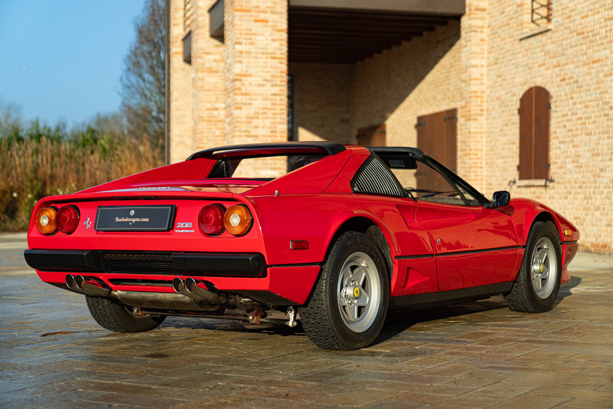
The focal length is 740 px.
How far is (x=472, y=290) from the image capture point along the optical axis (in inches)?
213

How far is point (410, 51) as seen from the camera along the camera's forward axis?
19094 millimetres

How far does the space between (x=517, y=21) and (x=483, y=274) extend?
9.87 meters

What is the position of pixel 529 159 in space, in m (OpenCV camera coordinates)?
(4.12, -0.83, 13.66)

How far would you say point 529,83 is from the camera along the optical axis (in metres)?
13.7

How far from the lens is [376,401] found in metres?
3.30

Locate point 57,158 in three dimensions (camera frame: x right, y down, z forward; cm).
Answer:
(-708, -131, 2105)

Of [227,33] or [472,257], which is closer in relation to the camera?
[472,257]

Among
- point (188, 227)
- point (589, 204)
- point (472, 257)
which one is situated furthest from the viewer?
point (589, 204)

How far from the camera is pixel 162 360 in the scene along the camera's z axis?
14.0 ft

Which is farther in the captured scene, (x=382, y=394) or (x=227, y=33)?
(x=227, y=33)

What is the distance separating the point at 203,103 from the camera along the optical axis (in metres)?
18.2

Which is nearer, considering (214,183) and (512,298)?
(214,183)

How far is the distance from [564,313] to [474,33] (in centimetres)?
1025

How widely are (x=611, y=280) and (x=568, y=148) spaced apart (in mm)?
4540

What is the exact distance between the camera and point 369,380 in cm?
369

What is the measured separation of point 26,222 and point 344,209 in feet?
58.2

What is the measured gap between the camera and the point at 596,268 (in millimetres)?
9875

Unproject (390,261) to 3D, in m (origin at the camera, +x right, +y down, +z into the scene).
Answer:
(0.53, 0.36, 4.70)

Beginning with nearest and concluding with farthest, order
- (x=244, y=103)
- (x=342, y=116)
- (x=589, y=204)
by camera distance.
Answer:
(x=589, y=204) → (x=244, y=103) → (x=342, y=116)

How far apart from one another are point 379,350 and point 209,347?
1071mm

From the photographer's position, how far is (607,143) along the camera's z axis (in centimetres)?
1172

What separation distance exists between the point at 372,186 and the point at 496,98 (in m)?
10.7
